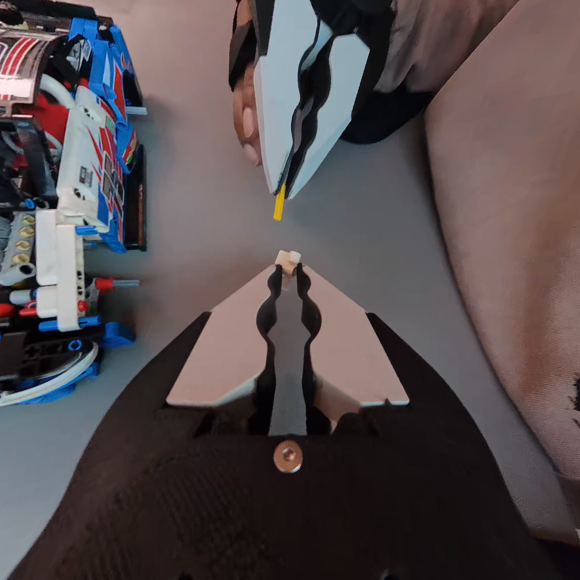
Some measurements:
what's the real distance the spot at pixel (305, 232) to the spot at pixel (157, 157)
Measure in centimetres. Somewhere around 14.0 centimetres.
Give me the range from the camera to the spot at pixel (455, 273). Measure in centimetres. 21.3 centimetres from the camera.
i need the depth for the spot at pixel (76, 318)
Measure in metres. I'd estimate 0.119 metres.
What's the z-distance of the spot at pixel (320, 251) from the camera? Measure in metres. I'd estimate 0.201 metres.
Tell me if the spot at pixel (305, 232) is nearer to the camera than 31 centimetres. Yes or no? Yes
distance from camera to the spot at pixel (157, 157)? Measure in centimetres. Estimated at 20.6 centimetres.
